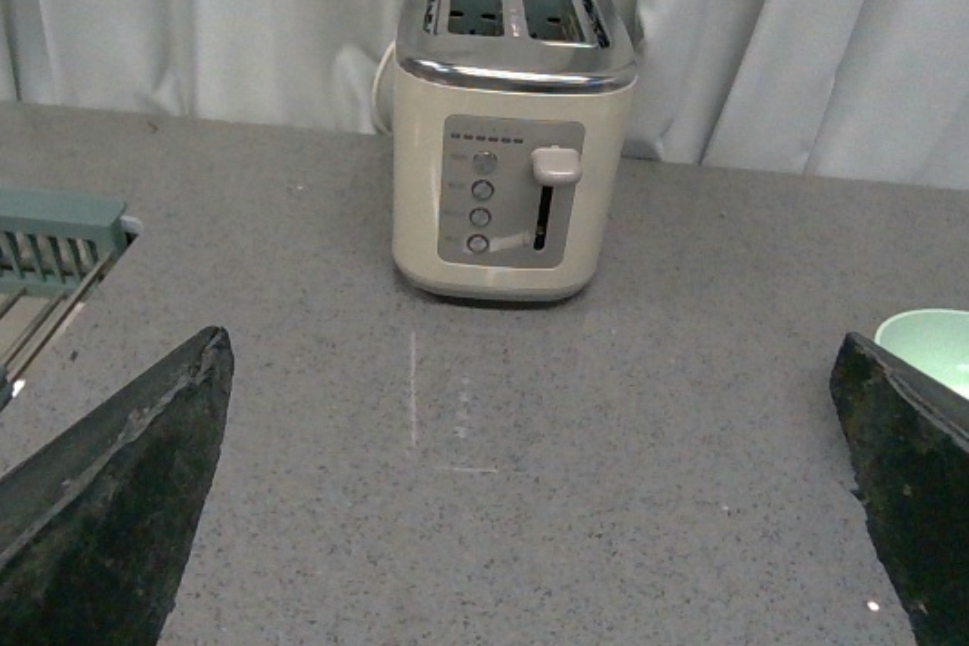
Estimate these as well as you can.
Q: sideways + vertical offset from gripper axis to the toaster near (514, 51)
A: right: 0.023 metres, down: 0.061 metres
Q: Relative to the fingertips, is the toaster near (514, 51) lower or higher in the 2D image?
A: higher
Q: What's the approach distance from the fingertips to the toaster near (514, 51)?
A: 0.343 metres
